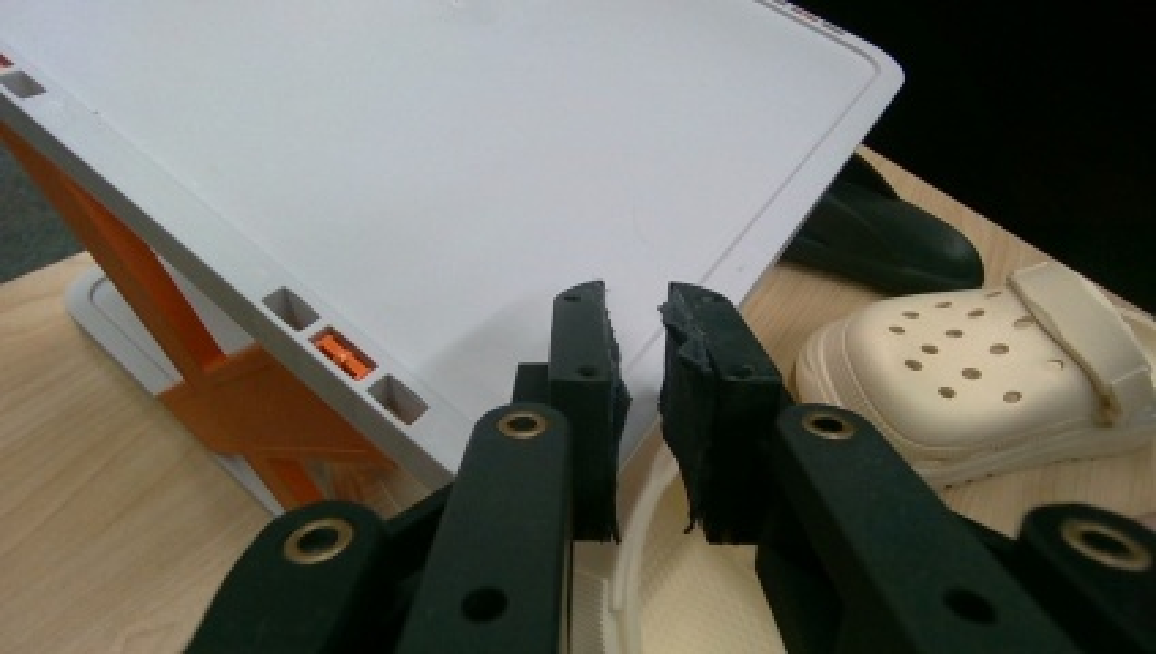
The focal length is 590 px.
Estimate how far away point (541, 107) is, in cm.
16.2
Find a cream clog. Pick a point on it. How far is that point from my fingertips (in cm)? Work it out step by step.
Where the fingertips would meet: pixel (631, 360), depth ≈ 11.2 cm
Cream clog: pixel (996, 377), depth ≈ 28.5 cm
Forward = object depth - fingertip depth = 28.5 - 11.2 = 17.3 cm
Right of the fingertips ≈ 19.4 cm
Down from the fingertips ≈ 1.9 cm
Straight-line distance = √(forward² + right² + down²) = √(17.3² + 19.4² + 1.9²) = 26.1 cm
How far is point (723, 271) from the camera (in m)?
0.123
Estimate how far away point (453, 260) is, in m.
0.109
